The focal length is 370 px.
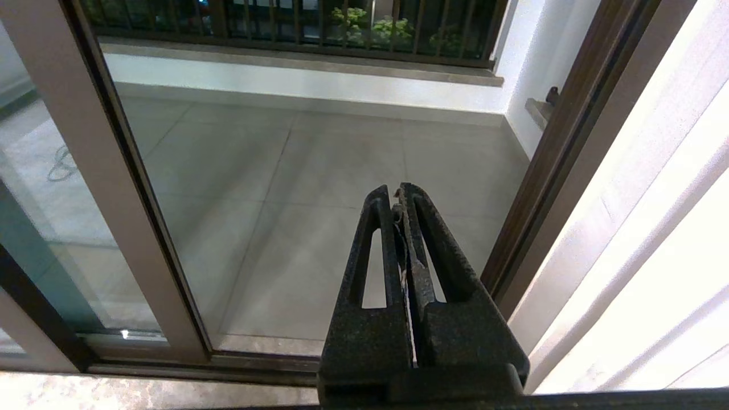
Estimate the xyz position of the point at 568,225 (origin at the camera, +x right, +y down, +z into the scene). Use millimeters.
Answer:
(331, 28, 601)

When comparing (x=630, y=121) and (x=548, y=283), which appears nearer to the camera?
(x=630, y=121)

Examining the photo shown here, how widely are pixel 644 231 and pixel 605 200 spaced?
6.6 centimetres

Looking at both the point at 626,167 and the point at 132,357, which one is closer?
the point at 626,167

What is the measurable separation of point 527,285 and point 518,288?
32 mm

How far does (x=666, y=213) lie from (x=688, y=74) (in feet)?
0.513

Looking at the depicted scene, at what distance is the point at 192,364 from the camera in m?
1.023

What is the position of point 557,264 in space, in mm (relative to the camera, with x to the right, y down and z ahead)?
(338, 99, 651)

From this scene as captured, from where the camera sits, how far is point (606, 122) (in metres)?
0.478

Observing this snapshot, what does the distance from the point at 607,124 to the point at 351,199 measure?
1.006 metres

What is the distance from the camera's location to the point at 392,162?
5.168 ft

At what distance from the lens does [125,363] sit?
1018mm

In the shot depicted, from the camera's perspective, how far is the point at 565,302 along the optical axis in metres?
0.643

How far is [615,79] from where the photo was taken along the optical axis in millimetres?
453

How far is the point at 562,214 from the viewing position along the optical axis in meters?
0.591

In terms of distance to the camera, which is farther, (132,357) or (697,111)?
(132,357)

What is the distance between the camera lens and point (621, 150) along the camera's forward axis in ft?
1.553

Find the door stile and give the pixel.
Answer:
[114, 199]
